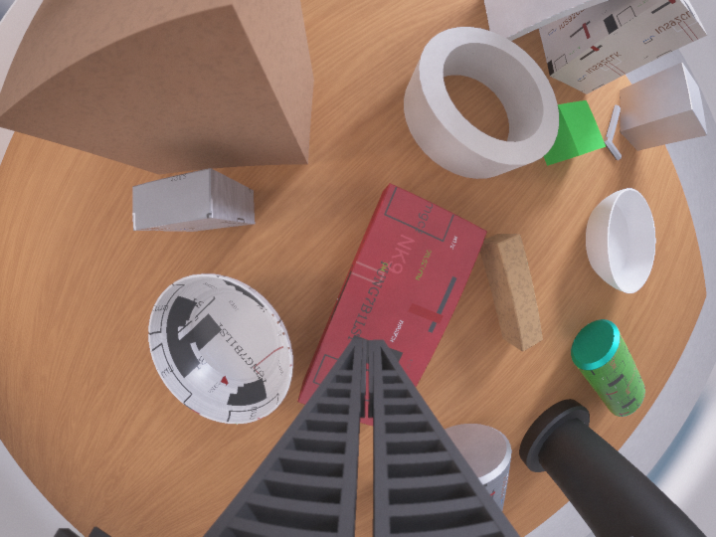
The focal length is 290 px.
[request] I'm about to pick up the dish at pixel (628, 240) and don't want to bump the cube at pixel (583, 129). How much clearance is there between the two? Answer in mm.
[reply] About 42 millimetres.
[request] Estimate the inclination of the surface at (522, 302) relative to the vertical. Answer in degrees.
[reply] About 90 deg.
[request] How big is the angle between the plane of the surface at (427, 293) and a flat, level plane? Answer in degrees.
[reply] About 0 deg.
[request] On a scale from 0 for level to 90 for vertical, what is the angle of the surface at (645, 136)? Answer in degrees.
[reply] About 90 deg.
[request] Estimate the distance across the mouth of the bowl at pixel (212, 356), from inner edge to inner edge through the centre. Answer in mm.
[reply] About 101 millimetres.
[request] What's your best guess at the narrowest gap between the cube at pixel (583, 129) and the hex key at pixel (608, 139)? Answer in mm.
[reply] About 55 millimetres.
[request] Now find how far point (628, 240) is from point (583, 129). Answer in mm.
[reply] About 145 millimetres.
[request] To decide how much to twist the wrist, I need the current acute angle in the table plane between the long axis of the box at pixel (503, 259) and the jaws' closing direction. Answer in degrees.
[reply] About 69 deg.
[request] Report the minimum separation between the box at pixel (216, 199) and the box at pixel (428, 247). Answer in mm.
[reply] About 74 millimetres.
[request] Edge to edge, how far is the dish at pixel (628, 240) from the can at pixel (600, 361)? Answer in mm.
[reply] About 29 millimetres.
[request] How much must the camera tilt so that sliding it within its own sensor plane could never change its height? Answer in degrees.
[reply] About 7 deg.
